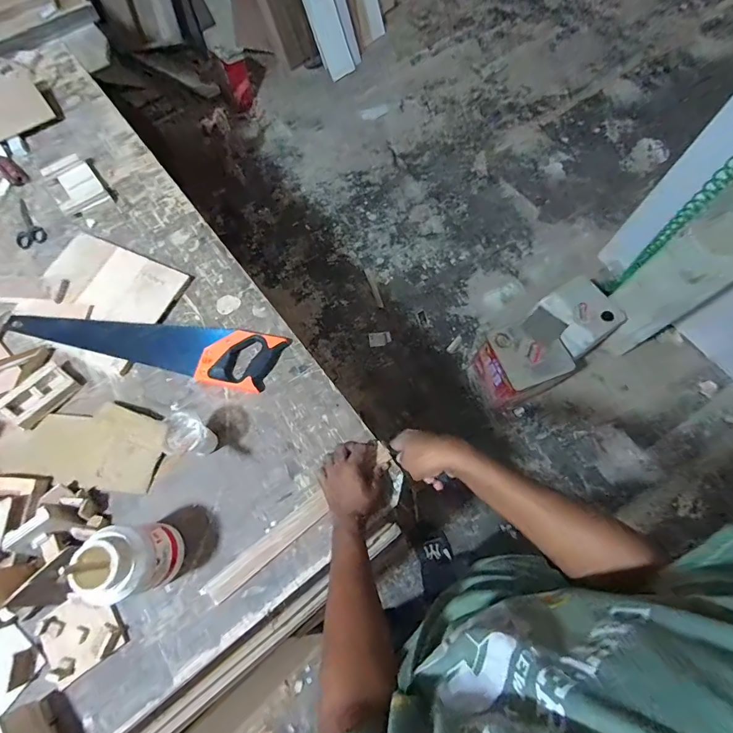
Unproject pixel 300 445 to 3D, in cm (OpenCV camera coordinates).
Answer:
(-11.9, 14.3, 71.0)

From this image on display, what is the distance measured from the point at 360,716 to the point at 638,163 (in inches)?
106.03

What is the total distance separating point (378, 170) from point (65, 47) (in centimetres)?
131.4

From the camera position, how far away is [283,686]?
49.12 inches

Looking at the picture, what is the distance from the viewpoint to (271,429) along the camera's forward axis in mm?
720

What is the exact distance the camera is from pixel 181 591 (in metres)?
0.63

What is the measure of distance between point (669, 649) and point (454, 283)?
5.444 ft

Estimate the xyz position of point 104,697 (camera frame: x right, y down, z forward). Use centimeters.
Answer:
(-38.7, 49.0, 58.5)

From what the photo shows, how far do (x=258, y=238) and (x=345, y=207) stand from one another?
0.46 metres

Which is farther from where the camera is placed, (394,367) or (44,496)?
(394,367)

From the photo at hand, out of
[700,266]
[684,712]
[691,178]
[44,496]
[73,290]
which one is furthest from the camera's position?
[691,178]

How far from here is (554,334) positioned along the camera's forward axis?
142.3cm

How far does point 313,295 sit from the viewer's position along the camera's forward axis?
1.77 meters

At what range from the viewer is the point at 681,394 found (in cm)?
157.4

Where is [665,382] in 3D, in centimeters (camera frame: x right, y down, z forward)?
(119.6, 6.3, 158.2)

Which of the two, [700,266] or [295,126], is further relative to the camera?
[295,126]

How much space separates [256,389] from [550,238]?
1.71 meters

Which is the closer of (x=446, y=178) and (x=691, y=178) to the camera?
(x=691, y=178)

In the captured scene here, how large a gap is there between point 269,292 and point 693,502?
187.9 centimetres

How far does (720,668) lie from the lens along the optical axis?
0.730 ft

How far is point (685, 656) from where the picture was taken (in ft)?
0.79

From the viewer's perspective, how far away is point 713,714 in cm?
20.2

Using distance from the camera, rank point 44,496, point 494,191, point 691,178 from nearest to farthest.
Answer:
1. point 44,496
2. point 691,178
3. point 494,191
